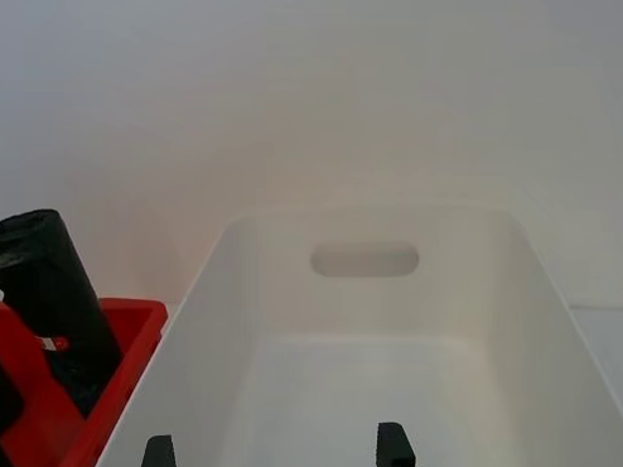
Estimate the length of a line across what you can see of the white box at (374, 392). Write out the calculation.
Real size ≈ 19.9 cm
Endpoints: (144, 377), (618, 409)
Size in the image = √((618 - 144)² + (409 - 377)²) = 475 px
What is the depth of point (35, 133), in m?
0.42
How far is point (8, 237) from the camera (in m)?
0.28
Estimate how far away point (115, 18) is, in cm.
35.2
